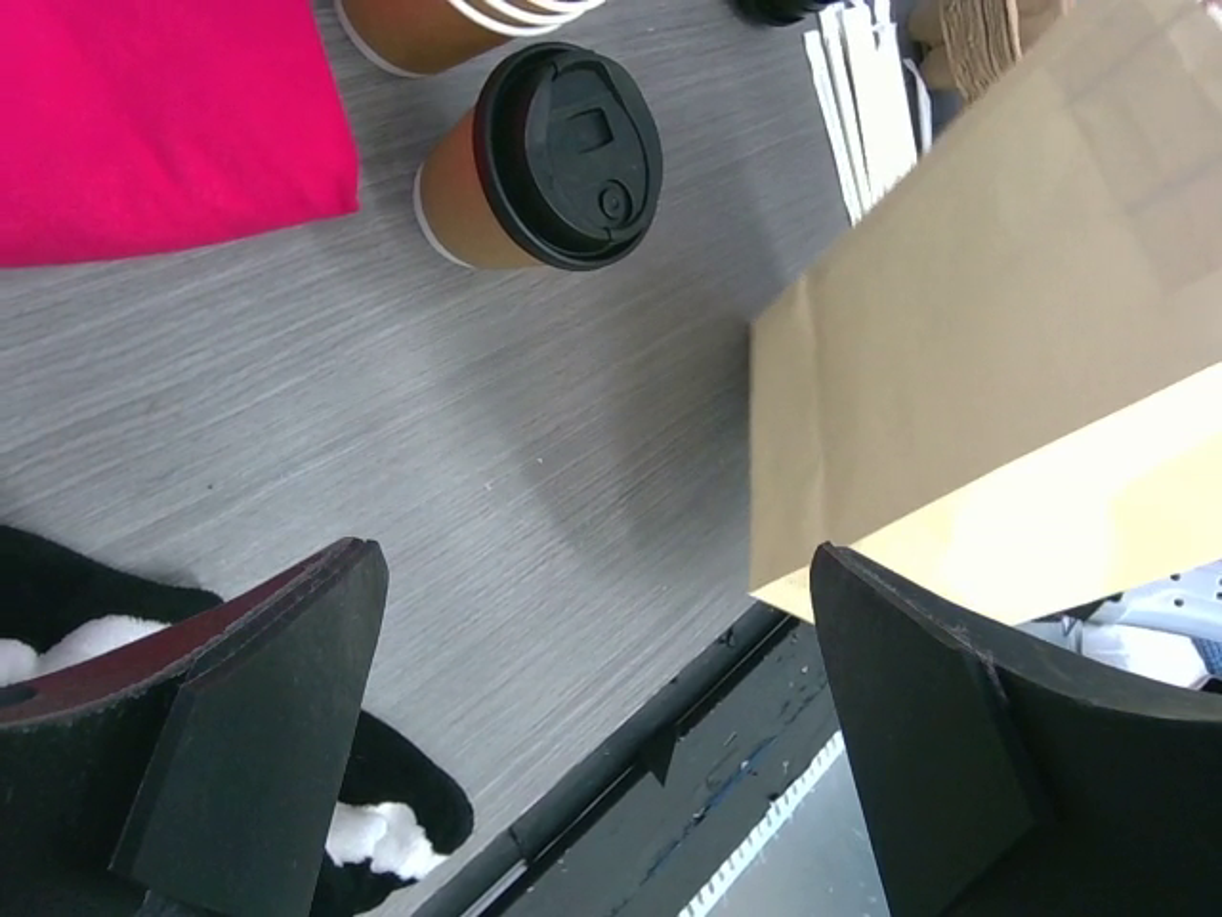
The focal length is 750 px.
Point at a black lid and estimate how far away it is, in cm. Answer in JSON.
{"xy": [566, 132], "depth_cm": 28.6}
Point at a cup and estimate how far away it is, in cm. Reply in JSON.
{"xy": [409, 37], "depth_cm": 30.6}
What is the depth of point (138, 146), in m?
0.267
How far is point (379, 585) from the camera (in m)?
0.147
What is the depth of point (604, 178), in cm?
30.0
